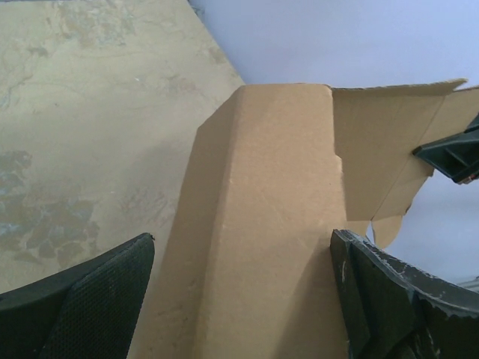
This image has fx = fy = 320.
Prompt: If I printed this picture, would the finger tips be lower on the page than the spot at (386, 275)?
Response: no

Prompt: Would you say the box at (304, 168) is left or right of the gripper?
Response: right

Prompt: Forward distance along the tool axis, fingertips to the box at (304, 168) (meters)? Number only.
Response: 0.041

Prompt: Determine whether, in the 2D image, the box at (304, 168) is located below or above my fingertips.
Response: above

